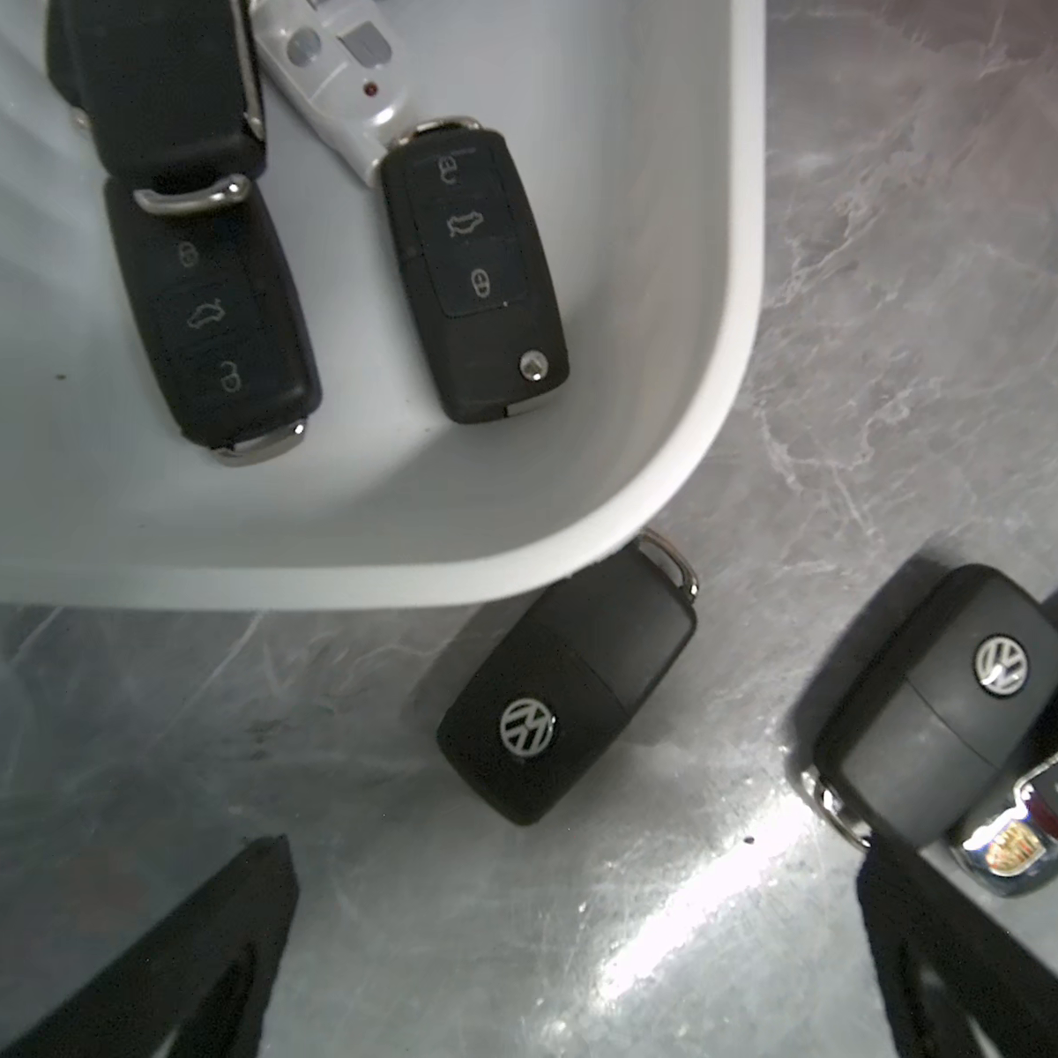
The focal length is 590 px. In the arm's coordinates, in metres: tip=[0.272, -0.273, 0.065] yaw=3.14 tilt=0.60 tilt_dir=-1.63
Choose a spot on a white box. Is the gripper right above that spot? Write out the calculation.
White box: pixel (741, 275)
Going straight down, the gripper lands at: (582, 793)
Error right in the image ≈ 0.023 m
Error up in the image ≈ 0.085 m
Image right, in the arm's axes = (cos(yaw), sin(yaw)) = (cos(3.14), sin(3.14)) = (-1.000, 0.002)
Image up, in the arm's axes = (-sin(yaw), cos(yaw)) = (-0.002, -1.000)
Move = error right × image right + error up × image up = 0.023 × (-1.000, 0.002) + 0.085 × (-0.002, -1.000) = (-0.023, -0.085) m
Target = tip + move = (0.272, -0.273) + (-0.023, -0.085) = (0.249, -0.358) m
Distance to move = √((-0.023)² + (-0.085)²) = 0.088 m
Lined up (within 0.02 m)? 0.088 ≥ 0.02, so no
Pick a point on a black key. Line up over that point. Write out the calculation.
Black key: pixel (565, 703)
Going straight down, the gripper lands at: (582, 793)
Error right in the image ≈ -0.004 m
Error up in the image ≈ 0.019 m
Image right, in the arm's axes = (cos(yaw), sin(yaw)) = (cos(3.14), sin(3.14)) = (-1.000, 0.002)
Image up, in the arm's axes = (-sin(yaw), cos(yaw)) = (-0.002, -1.000)
Move = error right × image right + error up × image up = -0.004 × (-1.000, 0.002) + 0.019 × (-0.002, -1.000) = (0.004, -0.019) m
Target = tip + move = (0.272, -0.273) + (0.004, -0.019) = (0.276, -0.292) m
Distance to move = √(0.004² + (-0.019)²) = 0.019 m
Lined up already (within 0.02 m)? 0.019 < 0.02, so yes
